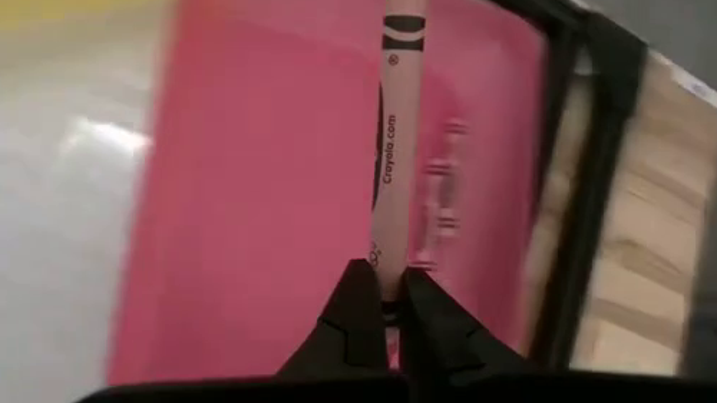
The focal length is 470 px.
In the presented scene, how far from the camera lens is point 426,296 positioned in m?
0.087

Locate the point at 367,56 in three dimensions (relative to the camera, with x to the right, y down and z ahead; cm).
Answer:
(0.5, -8.6, 27.7)

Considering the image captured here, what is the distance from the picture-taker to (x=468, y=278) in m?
0.278

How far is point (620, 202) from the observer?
0.350 meters

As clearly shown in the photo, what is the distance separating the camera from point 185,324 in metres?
0.225

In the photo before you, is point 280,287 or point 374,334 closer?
point 374,334

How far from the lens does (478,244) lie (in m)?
0.283

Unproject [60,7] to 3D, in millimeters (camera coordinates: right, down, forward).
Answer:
(-147, -96, 224)

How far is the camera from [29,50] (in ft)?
0.712

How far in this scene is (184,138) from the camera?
0.235 metres

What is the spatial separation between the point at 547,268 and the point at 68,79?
30.3 cm

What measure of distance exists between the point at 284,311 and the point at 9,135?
15.5 centimetres

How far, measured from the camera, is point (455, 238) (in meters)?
0.279

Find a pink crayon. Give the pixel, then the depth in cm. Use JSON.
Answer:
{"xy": [395, 122], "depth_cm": 9.3}

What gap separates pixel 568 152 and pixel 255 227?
0.226m

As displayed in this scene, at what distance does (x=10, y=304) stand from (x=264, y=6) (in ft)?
0.637

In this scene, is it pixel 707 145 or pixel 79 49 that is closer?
pixel 79 49

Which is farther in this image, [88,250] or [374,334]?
[88,250]
